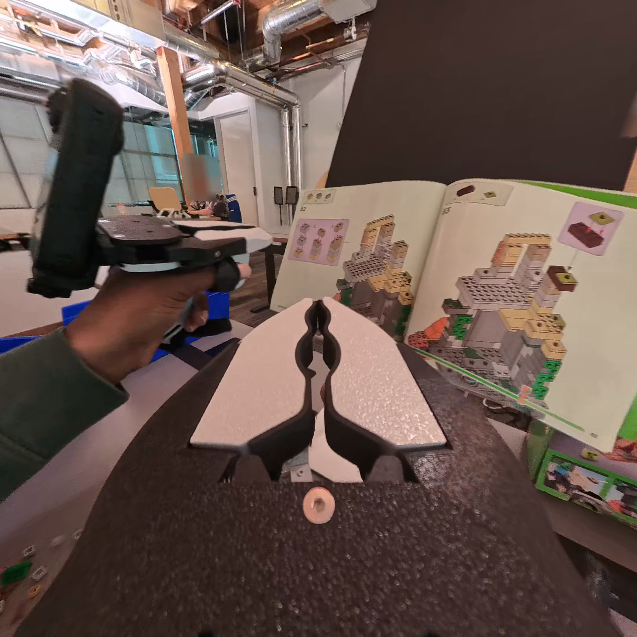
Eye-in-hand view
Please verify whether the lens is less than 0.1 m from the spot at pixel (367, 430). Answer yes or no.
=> yes
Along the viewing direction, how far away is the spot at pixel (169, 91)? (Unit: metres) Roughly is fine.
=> 3.66
